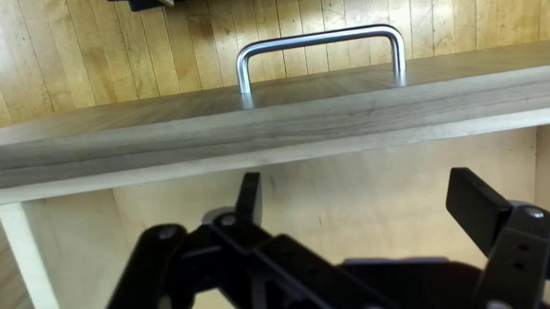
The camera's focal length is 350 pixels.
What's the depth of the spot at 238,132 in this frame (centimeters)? roughly 15.8 centimeters
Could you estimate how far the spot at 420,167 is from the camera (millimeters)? roughly 279 millimeters
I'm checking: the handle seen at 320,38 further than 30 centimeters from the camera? nope
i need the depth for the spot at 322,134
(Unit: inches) roughly 6.3 inches
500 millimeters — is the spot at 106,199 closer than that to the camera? yep
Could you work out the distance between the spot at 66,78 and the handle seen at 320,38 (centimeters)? roughly 93.8 centimeters
